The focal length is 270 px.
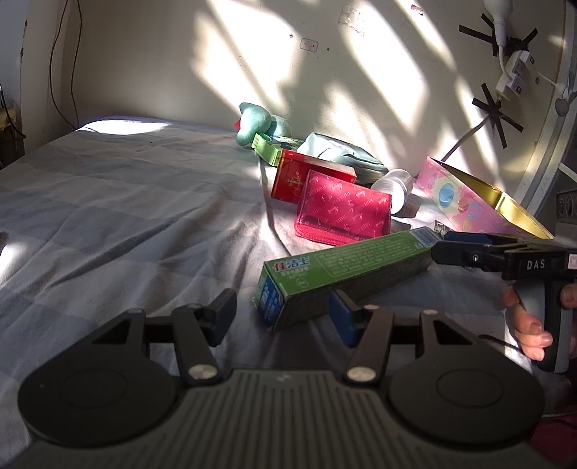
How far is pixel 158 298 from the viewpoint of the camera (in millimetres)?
165

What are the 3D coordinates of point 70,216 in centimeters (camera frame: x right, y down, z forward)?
(-20.3, -1.5, 20.1)

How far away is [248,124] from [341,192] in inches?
9.43

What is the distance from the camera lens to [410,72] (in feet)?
1.49

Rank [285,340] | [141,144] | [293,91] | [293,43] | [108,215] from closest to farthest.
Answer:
[285,340] < [108,215] < [141,144] < [293,43] < [293,91]

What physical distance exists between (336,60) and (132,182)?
0.44 m

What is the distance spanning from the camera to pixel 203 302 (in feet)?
0.57

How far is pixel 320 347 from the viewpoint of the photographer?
0.17 m

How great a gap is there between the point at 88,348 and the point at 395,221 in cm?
36.0

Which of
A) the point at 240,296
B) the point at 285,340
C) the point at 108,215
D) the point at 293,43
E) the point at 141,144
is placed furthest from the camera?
the point at 293,43

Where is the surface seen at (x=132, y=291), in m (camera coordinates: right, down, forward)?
(-0.103, 0.041, 0.162)

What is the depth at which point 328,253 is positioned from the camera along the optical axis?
0.595 ft

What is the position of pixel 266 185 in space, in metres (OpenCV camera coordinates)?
(-0.019, -0.058, 0.337)

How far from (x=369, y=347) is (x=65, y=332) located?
17.4 cm

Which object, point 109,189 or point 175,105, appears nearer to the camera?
point 109,189

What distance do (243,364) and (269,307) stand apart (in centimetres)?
4.0

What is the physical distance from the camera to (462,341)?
6.7 cm

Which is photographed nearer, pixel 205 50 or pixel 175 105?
pixel 205 50

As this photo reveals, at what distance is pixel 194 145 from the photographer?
1.336 feet

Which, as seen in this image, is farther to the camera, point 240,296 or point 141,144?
point 141,144

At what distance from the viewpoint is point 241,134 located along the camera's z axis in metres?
0.43

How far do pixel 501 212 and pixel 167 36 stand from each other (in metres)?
0.94

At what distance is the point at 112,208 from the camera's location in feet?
0.75
